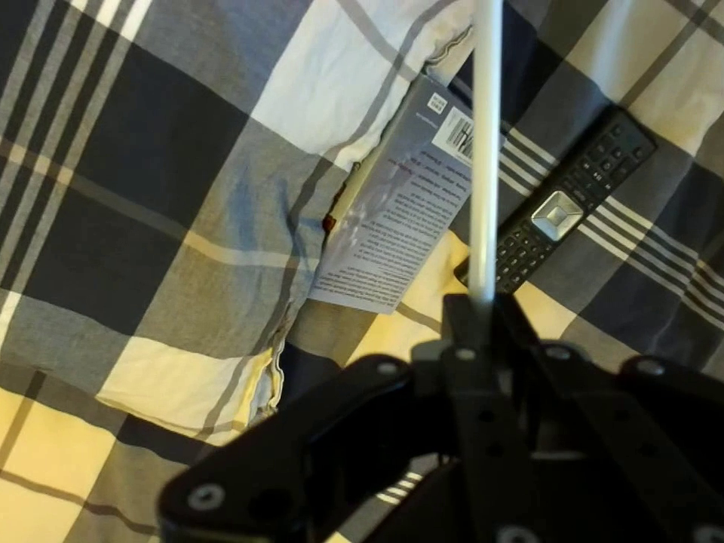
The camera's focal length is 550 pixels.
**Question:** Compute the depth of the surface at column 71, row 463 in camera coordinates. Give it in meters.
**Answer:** 0.501

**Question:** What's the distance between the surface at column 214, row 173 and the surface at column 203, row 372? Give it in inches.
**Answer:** 5.5

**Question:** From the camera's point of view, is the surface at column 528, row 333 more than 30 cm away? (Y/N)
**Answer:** N

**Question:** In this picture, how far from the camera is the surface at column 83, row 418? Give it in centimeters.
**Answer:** 48.4

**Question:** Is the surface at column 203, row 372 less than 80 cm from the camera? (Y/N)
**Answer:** Y

